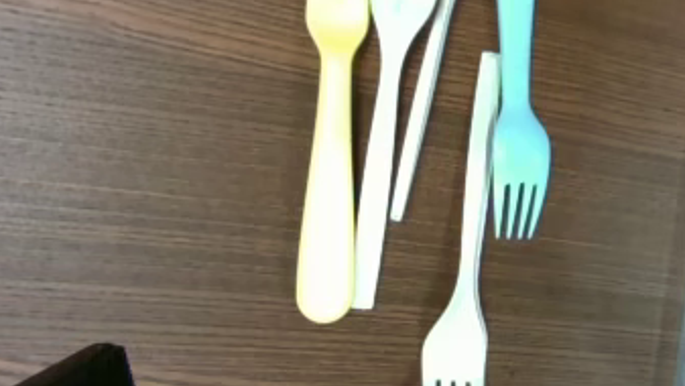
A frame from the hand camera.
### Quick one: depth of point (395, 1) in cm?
Its depth is about 26.2 cm.

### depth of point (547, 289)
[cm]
The depth is 27.5 cm.

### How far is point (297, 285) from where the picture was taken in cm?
Around 26.2 cm.

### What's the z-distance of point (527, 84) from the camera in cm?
Close to 27.4 cm.

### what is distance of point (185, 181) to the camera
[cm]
About 26.3 cm.

